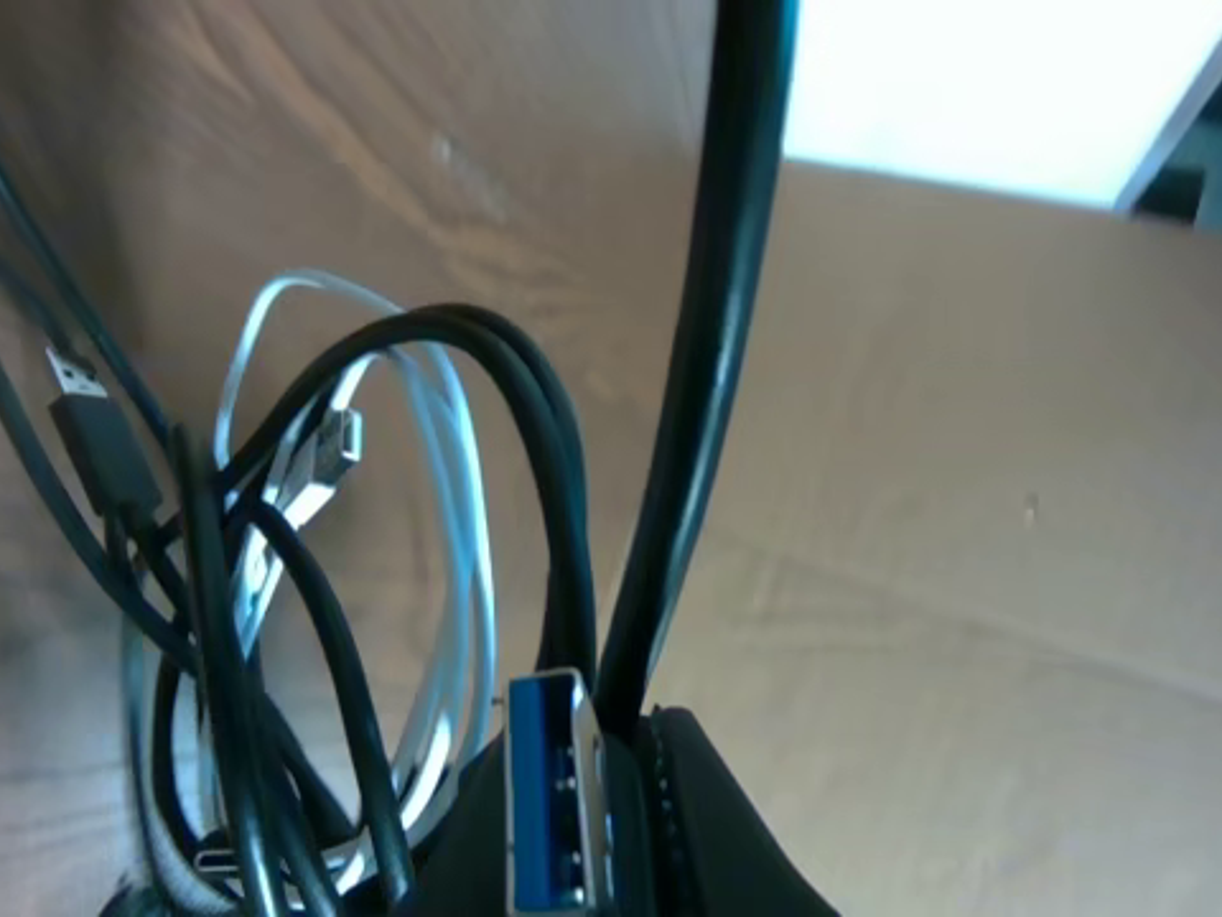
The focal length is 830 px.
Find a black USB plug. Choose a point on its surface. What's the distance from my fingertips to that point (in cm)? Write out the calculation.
Where the fingertips would meet: at (588, 753), depth: about 9.5 cm
Black USB plug: at (95, 431), depth: about 24.7 cm
Forward = object depth - fingertip depth = 24.7 - 9.5 = 15.2 cm
Right of the fingertips: about -15.0 cm
Down from the fingertips: about -4.2 cm
Straight-line distance = sqrt(forward^2 + right^2 + down^2) = sqrt(15.2^2 + (-15.0)^2 + (-4.2)^2) = 21.8 cm
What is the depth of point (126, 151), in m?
0.247
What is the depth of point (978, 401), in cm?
80.3
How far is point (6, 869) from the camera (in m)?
0.286
